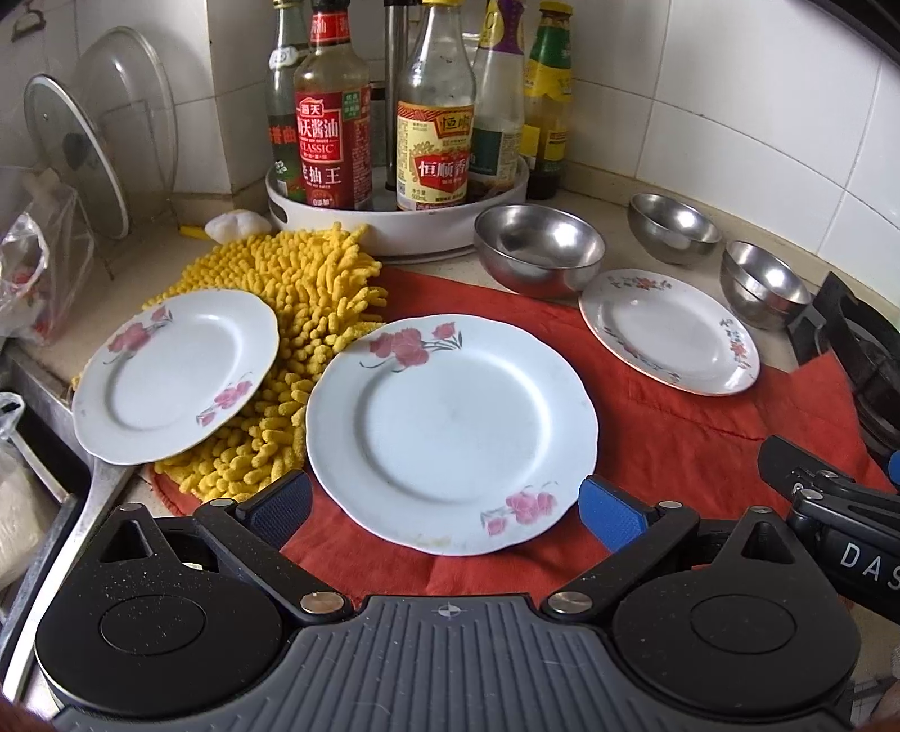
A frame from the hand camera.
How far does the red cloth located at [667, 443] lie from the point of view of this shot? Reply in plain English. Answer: The camera is separated from the red cloth located at [667, 443] by 0.255m.
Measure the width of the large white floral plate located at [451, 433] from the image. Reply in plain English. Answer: The real-world width of the large white floral plate located at [451, 433] is close to 0.169m.
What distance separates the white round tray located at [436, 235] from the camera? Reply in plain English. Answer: The estimated depth of the white round tray located at [436, 235] from the camera is 0.353m.
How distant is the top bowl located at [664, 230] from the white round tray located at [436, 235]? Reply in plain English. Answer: The distance from the white round tray located at [436, 235] to the top bowl located at [664, 230] is 0.232m.
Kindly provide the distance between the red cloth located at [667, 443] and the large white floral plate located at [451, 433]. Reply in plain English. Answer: Between the red cloth located at [667, 443] and the large white floral plate located at [451, 433], the distance is 0.146m.
